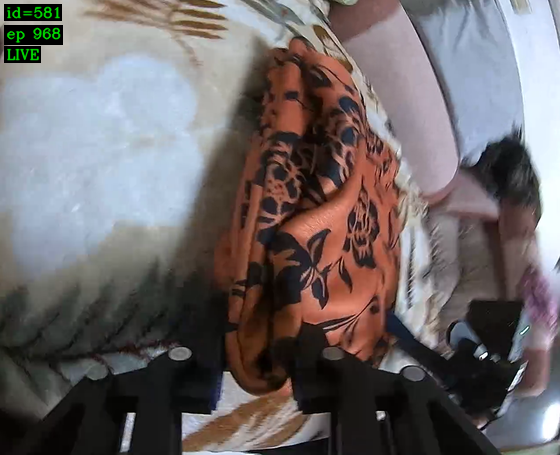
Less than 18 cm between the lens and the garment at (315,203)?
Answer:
Yes.
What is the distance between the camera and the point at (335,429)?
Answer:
By my estimate, the point at (335,429) is 5.2 cm from the camera.
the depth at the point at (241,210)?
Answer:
The photo places the point at (241,210) at a depth of 12.2 cm.
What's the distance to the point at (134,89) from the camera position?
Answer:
The camera is separated from the point at (134,89) by 9.6 cm.
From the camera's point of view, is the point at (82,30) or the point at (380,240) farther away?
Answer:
Of the point at (380,240) and the point at (82,30), the more remote from the camera is the point at (380,240).
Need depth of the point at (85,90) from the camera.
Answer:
From the lens, the point at (85,90) is about 8.0 cm away.
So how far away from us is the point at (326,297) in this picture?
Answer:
The point at (326,297) lies at roughly 12.7 cm from the camera.
